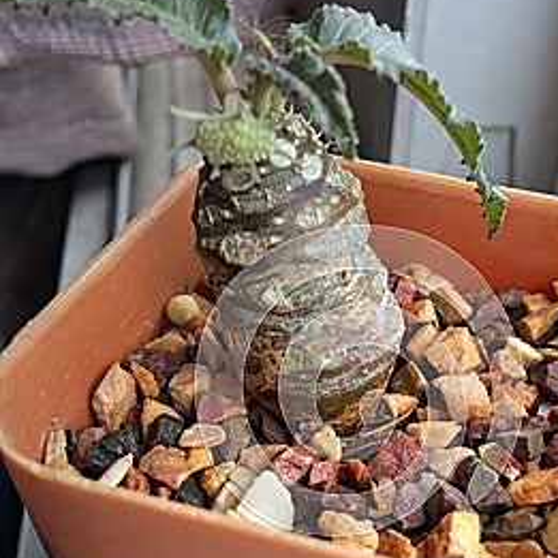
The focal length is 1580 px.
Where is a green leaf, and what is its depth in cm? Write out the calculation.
Location: (403, 71)
Opposite edges: (319, 9), (505, 197)
Apparent size = sqrt((505 - 319)^2 + (197 - 9)^2) = 264 px
True size ≈ 3.2 cm
Distance from the camera = focal length * true size / apparent size = 1580 * 3.2 / 264 = 19.2 cm
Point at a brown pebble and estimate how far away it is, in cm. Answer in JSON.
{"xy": [546, 486], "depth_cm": 21.5}
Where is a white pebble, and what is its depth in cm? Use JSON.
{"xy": [268, 503], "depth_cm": 20.9}
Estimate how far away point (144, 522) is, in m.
0.188
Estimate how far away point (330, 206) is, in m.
0.208
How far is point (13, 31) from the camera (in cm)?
27.0
